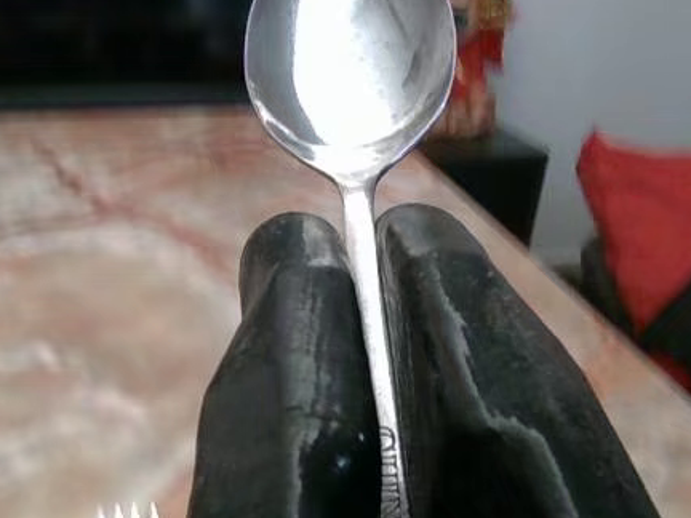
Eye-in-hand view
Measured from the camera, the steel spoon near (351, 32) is 0.122 m away.
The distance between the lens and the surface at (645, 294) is 0.832 m.
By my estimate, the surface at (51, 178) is 0.571 m from the camera.
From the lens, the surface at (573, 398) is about 0.067 m away.
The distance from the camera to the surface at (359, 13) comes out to 0.122 m.
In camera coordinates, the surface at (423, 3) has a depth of 0.122 m.
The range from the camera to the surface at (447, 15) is 0.122 m.
